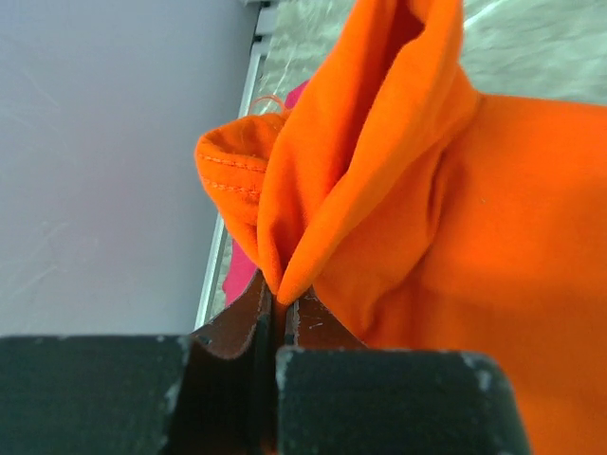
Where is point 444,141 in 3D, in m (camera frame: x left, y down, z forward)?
(-0.070, -0.044, 0.182)

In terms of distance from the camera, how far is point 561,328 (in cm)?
15.3

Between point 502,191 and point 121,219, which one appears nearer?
point 502,191

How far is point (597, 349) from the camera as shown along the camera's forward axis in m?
0.146

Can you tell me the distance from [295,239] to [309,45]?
0.216 metres

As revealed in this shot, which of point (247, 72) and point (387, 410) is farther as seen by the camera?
point (247, 72)

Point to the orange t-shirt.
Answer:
(360, 171)

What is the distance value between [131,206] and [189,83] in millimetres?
113

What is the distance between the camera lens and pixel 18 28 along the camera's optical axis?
8.40 inches

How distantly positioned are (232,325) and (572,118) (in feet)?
0.571

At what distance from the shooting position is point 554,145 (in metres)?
0.166

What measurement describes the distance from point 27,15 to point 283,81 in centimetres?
16.6

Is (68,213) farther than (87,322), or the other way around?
(87,322)

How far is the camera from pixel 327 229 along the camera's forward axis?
109mm

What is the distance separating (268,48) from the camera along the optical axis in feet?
1.035

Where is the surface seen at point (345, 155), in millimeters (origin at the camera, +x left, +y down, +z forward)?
(-14, -24, 121)

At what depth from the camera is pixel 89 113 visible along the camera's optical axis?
0.254 meters

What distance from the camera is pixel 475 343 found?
0.168m
